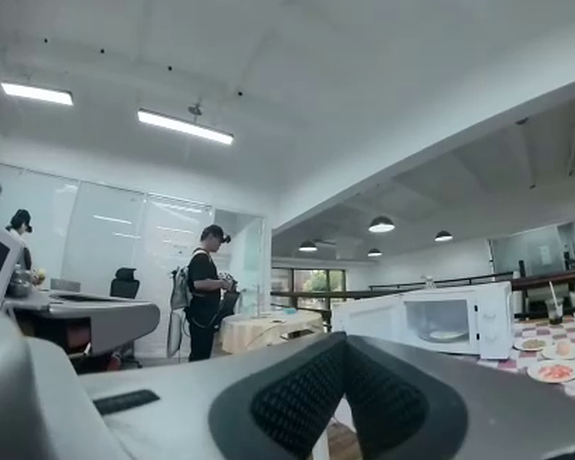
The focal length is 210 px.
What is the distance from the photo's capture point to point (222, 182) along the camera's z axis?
371.0 centimetres

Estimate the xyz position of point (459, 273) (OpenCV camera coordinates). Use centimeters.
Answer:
(383.1, 104.1, 373.3)

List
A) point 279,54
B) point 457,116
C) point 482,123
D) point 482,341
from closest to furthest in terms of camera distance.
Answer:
1. point 482,341
2. point 482,123
3. point 457,116
4. point 279,54

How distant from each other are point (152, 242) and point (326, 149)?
9.478 feet

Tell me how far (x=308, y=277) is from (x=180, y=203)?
3505mm

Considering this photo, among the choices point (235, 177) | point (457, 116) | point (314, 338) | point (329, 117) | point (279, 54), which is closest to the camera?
point (314, 338)

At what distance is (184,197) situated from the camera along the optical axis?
3397 mm

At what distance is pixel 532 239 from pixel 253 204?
19.367 feet

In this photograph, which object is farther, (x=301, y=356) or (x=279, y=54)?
(x=279, y=54)

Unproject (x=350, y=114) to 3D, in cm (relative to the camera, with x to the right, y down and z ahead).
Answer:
(74.9, -150.2, 244.6)

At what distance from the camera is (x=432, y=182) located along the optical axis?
10.986 feet

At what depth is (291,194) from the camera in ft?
11.65

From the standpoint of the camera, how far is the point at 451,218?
4059 mm

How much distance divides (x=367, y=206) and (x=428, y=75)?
3.13 meters

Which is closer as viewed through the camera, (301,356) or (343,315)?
(301,356)

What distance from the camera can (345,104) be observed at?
259.3 centimetres

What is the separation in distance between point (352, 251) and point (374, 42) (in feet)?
14.45

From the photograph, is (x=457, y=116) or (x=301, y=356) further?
(x=457, y=116)

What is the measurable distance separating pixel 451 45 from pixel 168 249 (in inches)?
172.04

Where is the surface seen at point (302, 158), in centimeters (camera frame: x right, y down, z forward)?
(22.2, -117.7, 340.9)

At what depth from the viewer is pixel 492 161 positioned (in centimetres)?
240.5

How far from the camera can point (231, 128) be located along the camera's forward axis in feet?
11.10

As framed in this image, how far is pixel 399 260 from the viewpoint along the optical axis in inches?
188.61
